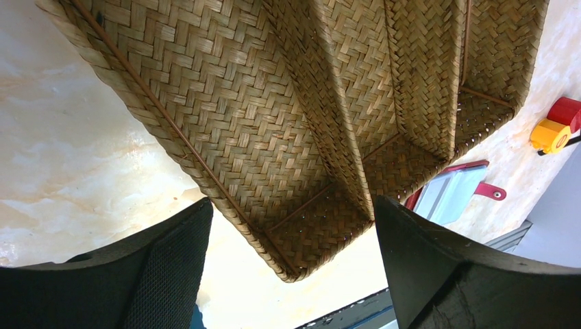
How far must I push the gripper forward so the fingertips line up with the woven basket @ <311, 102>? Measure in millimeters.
72 millimeters
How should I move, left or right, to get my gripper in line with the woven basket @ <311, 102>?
right
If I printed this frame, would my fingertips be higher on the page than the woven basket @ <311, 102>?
no
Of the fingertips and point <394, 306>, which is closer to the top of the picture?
the fingertips
